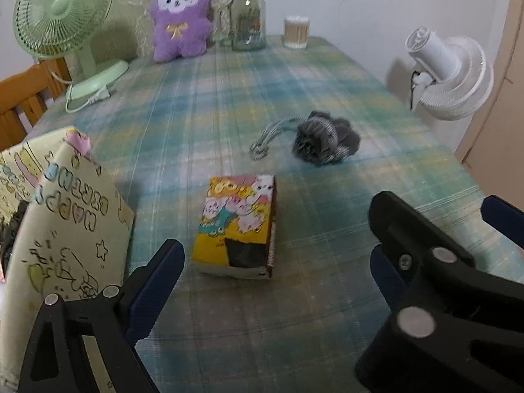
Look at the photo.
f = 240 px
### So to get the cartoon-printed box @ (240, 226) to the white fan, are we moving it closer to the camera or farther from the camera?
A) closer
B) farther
B

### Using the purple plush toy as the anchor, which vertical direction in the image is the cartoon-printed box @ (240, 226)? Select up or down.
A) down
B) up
A

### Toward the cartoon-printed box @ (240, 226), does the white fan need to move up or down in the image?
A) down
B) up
A

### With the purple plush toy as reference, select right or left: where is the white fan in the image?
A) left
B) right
B

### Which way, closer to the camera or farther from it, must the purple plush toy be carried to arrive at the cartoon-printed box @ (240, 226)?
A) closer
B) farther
A

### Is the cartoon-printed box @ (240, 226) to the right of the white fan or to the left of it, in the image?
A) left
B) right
A

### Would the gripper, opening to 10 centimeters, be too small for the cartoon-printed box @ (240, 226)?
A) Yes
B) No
B

